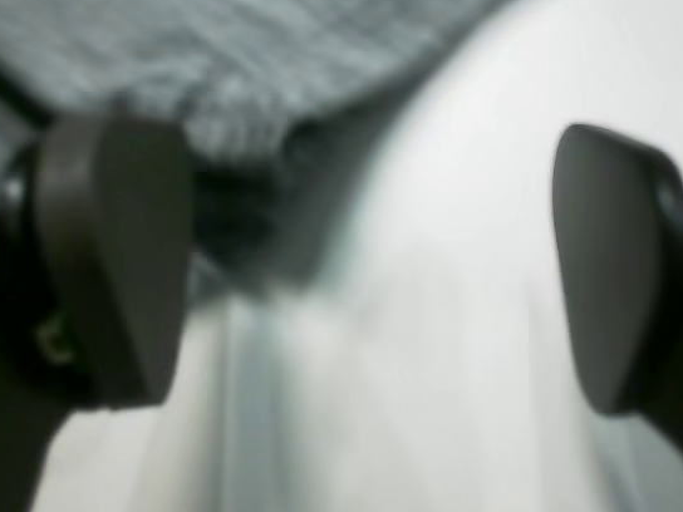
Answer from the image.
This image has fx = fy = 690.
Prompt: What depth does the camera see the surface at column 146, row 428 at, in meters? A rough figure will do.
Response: 0.15 m

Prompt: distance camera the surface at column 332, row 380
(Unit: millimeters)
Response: 141 mm

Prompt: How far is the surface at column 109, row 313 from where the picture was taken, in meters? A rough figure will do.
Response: 0.08 m

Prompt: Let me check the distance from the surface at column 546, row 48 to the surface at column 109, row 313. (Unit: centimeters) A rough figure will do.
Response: 11 cm

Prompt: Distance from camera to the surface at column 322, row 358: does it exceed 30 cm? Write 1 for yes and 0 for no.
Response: 0

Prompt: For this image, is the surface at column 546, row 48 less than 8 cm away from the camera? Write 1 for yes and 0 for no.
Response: 0

